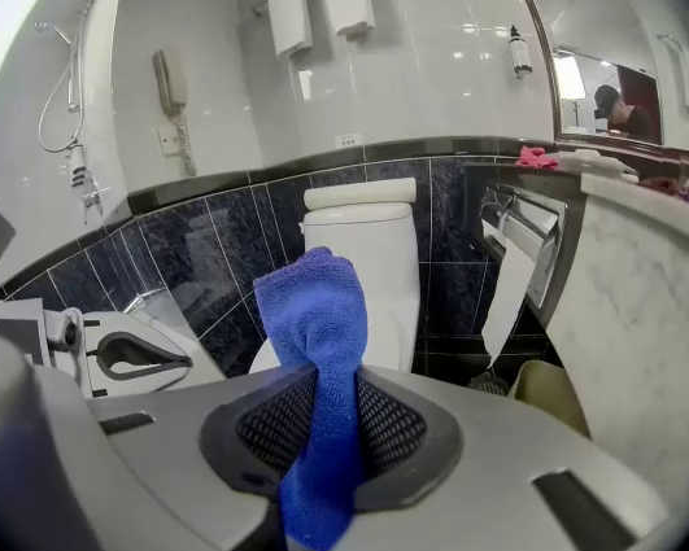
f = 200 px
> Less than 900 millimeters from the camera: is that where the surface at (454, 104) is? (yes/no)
Yes
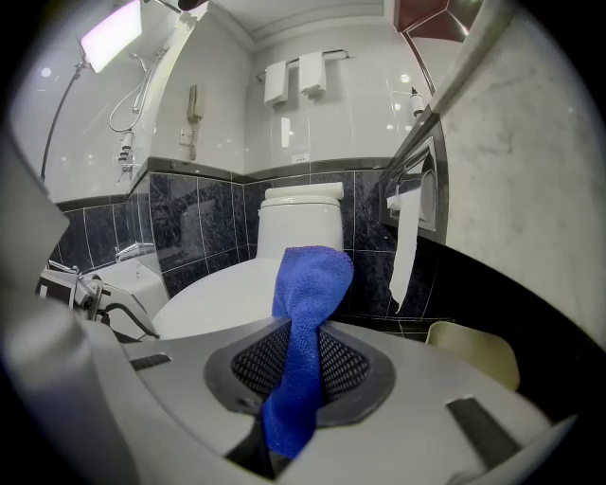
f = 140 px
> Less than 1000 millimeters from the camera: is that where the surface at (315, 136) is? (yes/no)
Yes
